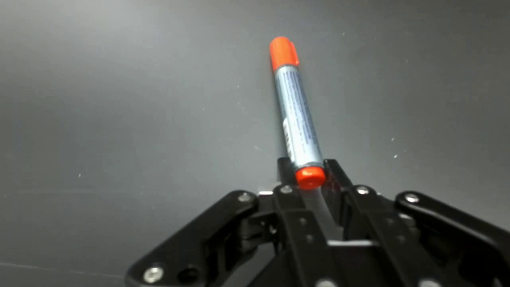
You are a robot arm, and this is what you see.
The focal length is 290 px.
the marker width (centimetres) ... 2
